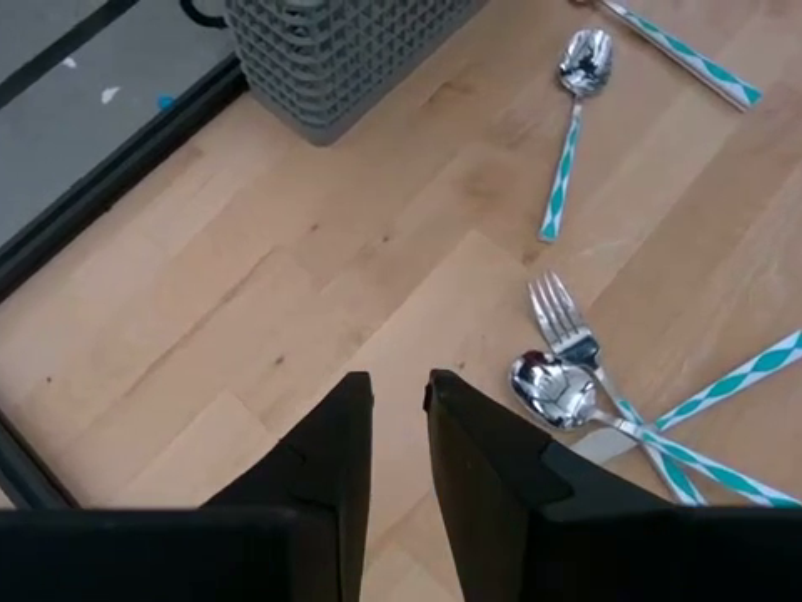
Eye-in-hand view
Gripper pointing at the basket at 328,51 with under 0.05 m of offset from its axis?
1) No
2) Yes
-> 1
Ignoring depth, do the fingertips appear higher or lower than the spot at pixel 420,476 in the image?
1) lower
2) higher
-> 2
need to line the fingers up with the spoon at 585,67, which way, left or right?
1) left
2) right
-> 2
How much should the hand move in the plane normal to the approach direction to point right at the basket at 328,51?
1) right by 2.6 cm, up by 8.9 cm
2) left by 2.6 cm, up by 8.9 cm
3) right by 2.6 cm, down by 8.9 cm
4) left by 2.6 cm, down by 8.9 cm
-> 2
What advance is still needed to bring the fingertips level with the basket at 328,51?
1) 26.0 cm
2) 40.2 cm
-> 1
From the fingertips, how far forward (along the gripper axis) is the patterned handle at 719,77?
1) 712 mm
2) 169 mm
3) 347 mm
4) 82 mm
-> 3
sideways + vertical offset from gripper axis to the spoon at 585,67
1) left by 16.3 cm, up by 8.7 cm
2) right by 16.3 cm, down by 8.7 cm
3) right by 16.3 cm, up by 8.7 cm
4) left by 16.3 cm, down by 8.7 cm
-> 3
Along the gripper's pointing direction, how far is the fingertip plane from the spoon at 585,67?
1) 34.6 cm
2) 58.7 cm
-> 1
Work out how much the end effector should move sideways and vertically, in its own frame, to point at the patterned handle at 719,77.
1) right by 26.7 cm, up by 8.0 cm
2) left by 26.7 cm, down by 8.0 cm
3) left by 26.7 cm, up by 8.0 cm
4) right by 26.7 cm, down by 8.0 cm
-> 1
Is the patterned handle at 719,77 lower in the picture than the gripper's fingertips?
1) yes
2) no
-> 2
